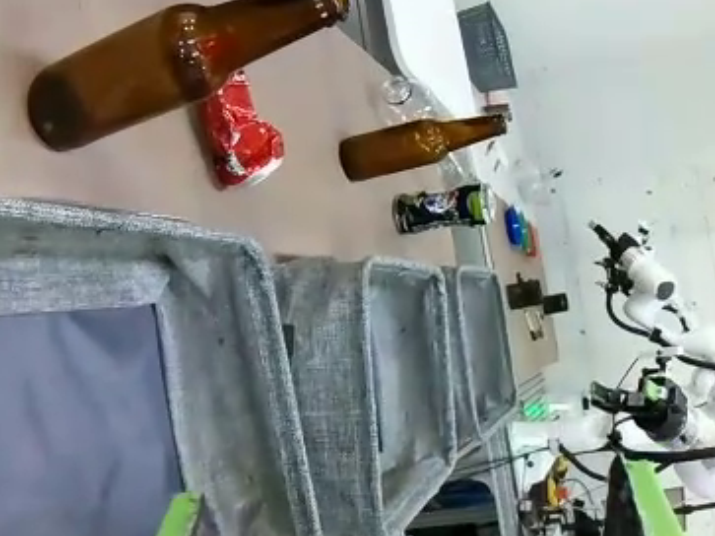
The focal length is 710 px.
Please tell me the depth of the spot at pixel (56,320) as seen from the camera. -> 0.37 metres.
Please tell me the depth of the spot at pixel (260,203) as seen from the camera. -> 0.63 metres.
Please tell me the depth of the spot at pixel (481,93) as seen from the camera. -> 2.44 metres.
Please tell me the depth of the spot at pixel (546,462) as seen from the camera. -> 2.22 metres.
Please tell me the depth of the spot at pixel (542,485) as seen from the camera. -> 2.22 metres.
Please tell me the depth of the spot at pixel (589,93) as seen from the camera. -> 3.68 metres.
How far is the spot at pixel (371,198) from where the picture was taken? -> 0.90 metres.
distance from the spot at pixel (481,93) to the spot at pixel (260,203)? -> 1.97 metres.
